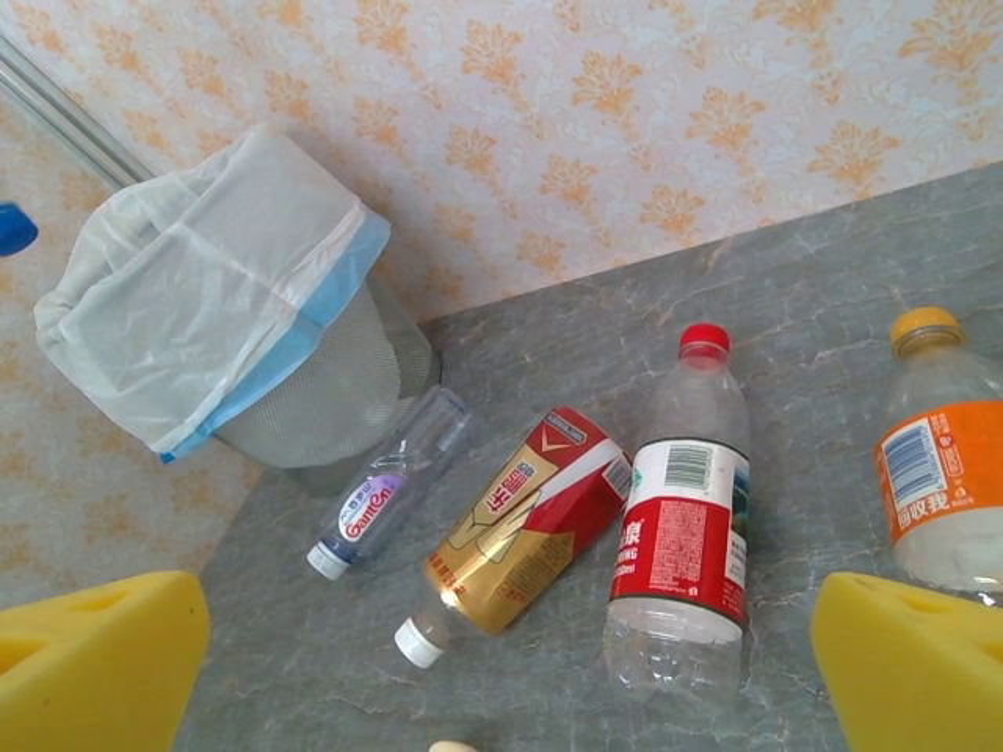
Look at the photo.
the bottle at (677,594) grip opening = 0.059 meters
measured depth of the bottle at (677,594) = 0.283 meters
